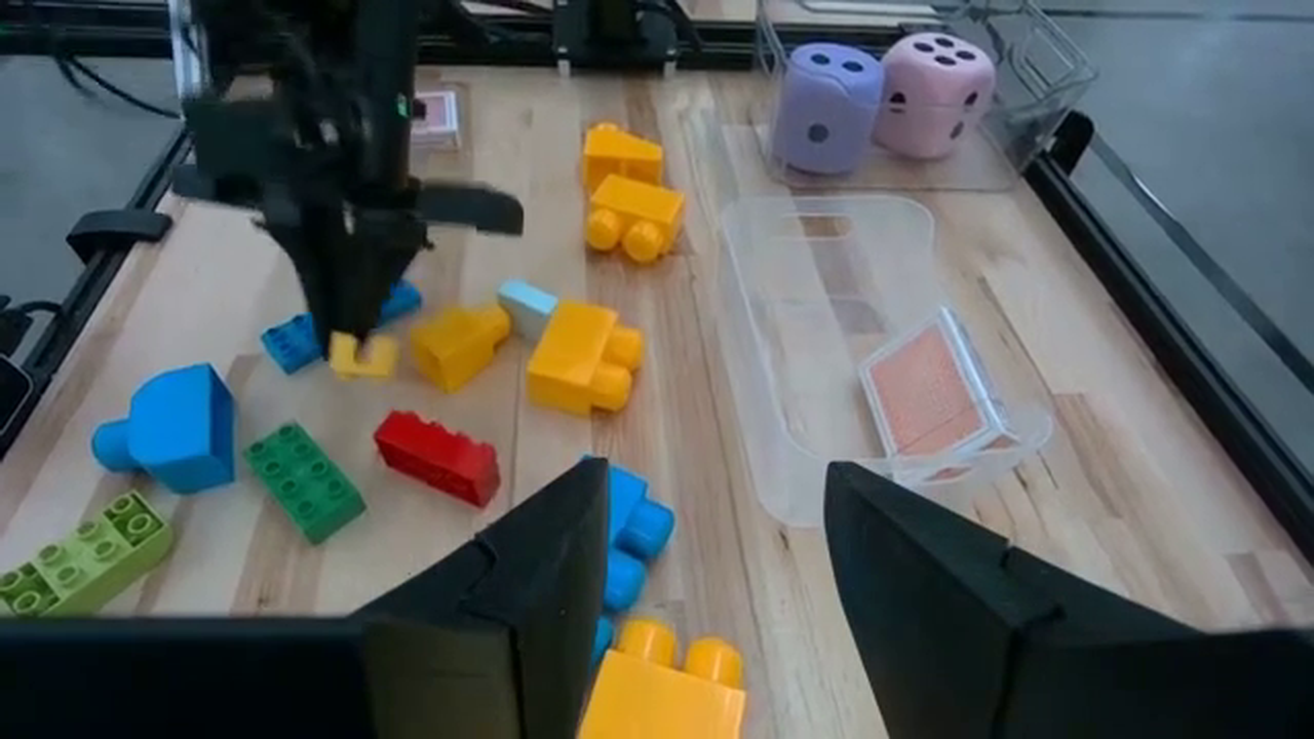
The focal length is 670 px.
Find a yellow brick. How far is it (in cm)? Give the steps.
Position in the image: (458, 337)
Opposite edges: (420, 371), (499, 306)
Span in pixels = sqrt((499 - 420)**2 + (371 - 306)**2) = 102 px
Physical span ~ 6.2 cm
Depth = focal length * physical span / span in pixels = 670 * 6.2 / 102 = 40.7 cm
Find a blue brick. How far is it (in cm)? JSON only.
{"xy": [171, 440], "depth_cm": 34.1}
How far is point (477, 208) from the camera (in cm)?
32.2
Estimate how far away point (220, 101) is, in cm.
29.3
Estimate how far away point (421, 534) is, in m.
0.35
